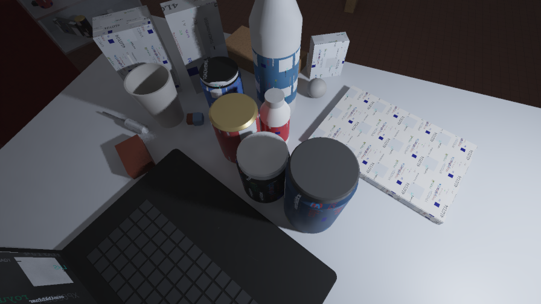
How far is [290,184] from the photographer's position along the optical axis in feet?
0.950

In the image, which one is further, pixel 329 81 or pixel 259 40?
pixel 329 81

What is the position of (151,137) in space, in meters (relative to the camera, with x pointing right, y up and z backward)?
(-0.230, 0.027, -0.490)

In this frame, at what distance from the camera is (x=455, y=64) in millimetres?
1473

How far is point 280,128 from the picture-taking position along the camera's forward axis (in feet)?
1.359

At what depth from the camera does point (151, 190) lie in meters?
0.422

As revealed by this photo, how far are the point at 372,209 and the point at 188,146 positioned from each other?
0.343 meters

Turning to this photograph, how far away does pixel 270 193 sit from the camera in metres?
0.375

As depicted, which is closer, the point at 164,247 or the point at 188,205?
the point at 164,247

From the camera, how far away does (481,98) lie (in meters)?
0.512

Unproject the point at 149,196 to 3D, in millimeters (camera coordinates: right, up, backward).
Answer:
(-199, -74, -417)

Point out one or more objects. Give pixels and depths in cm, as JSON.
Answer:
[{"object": "bottle", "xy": [275, 114], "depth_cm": 39.0}, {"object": "screwdriver", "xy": [132, 124], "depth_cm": 48.5}, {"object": "box", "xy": [131, 41], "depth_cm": 42.4}]

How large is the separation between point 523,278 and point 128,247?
56.5 centimetres

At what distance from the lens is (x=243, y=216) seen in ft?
1.299

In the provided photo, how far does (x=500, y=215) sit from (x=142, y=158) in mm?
591

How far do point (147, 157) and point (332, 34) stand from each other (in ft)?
1.357

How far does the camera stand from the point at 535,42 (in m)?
1.546

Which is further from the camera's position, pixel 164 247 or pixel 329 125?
pixel 329 125
